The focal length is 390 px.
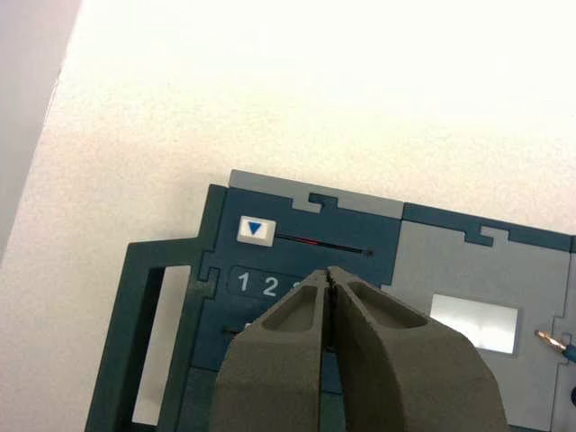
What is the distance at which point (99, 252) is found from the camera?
310 mm

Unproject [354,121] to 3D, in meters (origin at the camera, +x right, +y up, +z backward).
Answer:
(0.055, 0.078, -0.321)

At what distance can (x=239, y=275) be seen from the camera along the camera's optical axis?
0.213 metres

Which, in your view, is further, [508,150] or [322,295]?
[508,150]

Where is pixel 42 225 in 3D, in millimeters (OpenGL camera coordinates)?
(-193, -8, -312)

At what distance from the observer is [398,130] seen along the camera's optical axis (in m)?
0.320

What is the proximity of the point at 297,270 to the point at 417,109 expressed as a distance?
19.1cm

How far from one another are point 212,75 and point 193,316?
206 mm

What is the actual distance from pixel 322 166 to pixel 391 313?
0.229 m

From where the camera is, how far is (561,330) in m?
0.212

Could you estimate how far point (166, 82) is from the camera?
0.325 metres

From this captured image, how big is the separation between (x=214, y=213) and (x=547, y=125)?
0.948 ft

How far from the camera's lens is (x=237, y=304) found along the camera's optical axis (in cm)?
21.1

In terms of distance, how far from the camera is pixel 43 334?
30.3cm

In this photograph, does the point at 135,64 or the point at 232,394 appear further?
the point at 135,64

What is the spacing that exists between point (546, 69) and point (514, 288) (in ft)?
0.726

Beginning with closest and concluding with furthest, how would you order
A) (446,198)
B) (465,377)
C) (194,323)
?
(465,377), (194,323), (446,198)

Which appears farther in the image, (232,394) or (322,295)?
(322,295)

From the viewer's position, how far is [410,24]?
32.9cm

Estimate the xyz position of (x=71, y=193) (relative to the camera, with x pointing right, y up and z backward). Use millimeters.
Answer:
(-172, 18, -315)

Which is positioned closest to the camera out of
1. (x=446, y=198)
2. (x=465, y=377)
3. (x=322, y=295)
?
(x=465, y=377)

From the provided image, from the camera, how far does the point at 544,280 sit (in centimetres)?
21.4

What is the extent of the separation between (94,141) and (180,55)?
100 millimetres
